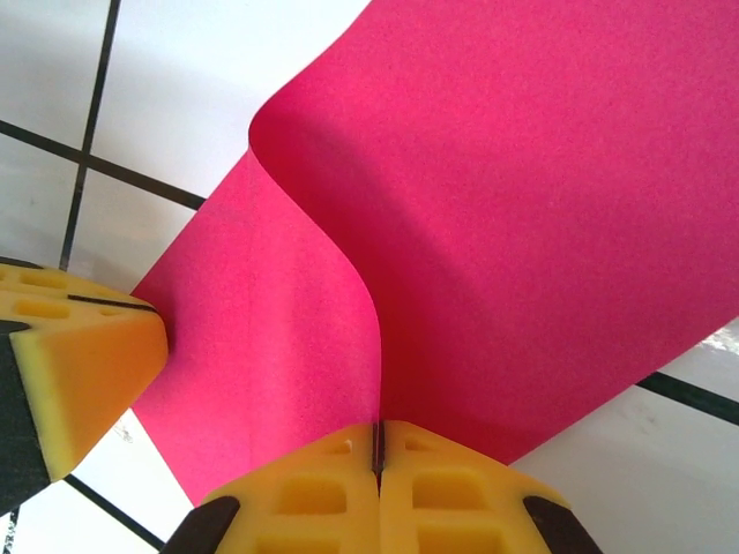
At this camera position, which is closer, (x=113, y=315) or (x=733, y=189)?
(x=733, y=189)

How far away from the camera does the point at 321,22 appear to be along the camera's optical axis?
0.105 metres

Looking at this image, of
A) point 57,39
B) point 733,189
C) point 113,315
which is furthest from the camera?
point 57,39

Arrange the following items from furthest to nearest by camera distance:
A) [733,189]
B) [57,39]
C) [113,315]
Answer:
[57,39] → [113,315] → [733,189]

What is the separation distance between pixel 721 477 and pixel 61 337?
0.129 m

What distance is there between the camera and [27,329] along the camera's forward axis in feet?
0.288

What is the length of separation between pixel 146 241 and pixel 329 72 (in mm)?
70

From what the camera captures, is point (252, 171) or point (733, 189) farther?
point (252, 171)

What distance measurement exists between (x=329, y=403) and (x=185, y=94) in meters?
0.089

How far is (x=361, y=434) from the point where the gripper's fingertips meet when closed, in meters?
0.012

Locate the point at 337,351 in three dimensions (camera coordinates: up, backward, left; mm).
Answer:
(-16, -107, 7)

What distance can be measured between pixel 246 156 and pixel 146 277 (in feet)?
0.154

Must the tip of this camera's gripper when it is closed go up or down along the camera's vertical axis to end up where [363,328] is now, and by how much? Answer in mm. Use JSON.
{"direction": "up", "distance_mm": 24}

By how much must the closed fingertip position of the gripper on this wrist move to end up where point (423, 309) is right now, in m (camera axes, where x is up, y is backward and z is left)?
(0.028, -0.007, -0.010)

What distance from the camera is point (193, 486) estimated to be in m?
0.128

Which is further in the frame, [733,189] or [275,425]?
[275,425]

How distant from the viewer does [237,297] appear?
0.118 meters

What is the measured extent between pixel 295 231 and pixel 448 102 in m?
0.045

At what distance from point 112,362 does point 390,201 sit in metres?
0.074

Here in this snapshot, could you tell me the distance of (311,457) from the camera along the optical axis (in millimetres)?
75

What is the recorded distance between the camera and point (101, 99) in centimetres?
13.2

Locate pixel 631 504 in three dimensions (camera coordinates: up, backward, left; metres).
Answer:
(-0.043, -0.088, -0.051)

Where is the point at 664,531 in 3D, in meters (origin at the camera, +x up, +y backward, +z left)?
(-0.048, -0.086, -0.056)

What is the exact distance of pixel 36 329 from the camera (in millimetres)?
89

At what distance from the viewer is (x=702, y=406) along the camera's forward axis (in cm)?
8.2

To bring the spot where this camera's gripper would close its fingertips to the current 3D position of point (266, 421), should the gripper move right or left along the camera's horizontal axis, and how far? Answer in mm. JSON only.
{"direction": "left", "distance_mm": 28}

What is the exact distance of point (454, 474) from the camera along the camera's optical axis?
0.230 ft
